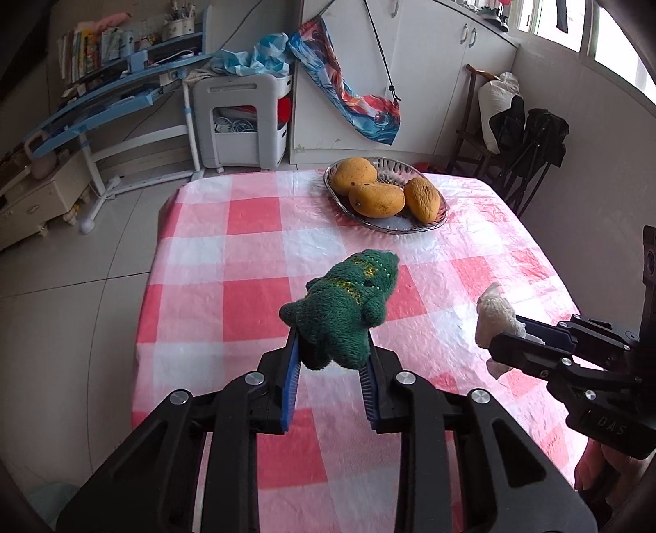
Which sits in front relative to the camera, the spot at pixel (448, 167) or the spot at pixel (164, 295)?

The spot at pixel (164, 295) is closer to the camera.

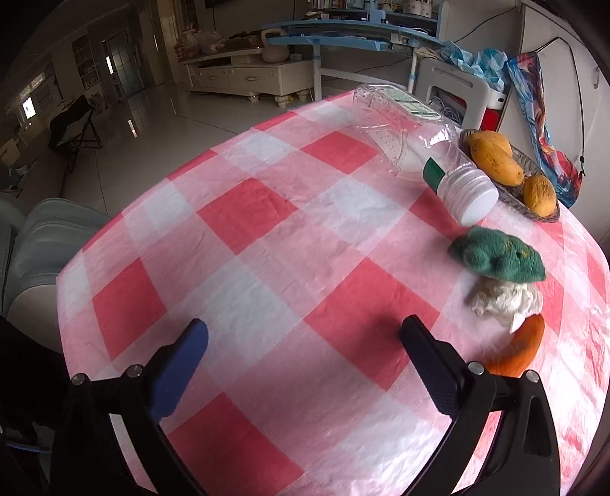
Which sits in front relative to the camera, the spot at pixel (195, 316) or the spot at pixel (378, 69)?

The spot at pixel (195, 316) is closer to the camera.

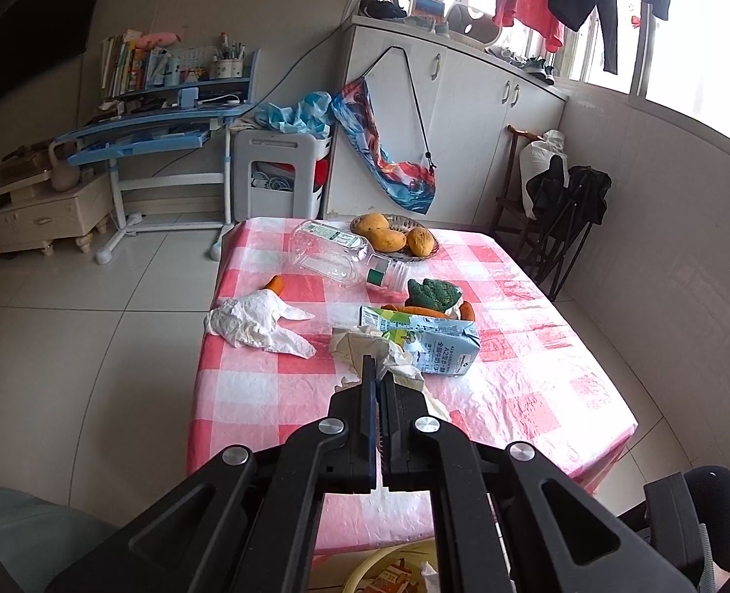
Which sits in front relative to the camera, the spot at pixel (572, 332) or the spot at pixel (294, 355)?

The spot at pixel (294, 355) is closer to the camera.

